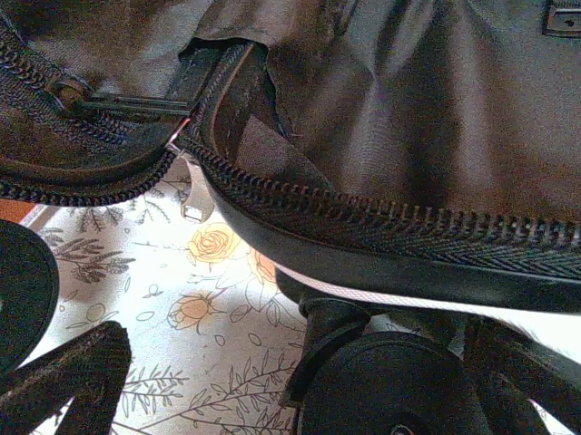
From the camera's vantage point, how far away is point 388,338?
0.329ft

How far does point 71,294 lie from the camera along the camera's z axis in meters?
0.178

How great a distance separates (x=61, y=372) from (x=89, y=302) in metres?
0.119

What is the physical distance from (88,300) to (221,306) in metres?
0.069

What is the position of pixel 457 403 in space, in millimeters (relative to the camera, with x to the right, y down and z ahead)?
(43, 49, 92)

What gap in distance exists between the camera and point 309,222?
8.0 centimetres

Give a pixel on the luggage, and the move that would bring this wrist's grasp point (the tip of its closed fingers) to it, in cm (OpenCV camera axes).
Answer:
(381,227), offset (1.7, -3.1, -2.1)

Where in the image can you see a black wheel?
(390, 385)

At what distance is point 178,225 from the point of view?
0.660ft

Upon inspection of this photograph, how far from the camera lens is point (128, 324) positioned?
166 mm

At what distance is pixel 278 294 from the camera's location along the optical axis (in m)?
0.169

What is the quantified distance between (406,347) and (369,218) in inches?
1.79

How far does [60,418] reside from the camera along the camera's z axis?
14.0 centimetres

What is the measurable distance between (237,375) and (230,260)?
0.058m

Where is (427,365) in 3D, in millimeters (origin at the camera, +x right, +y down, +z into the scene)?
(37, 41, 96)

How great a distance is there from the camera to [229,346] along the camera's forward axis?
0.156 metres

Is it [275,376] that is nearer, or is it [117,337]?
[117,337]

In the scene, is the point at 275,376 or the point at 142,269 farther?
the point at 142,269

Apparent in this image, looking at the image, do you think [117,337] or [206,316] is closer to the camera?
[117,337]
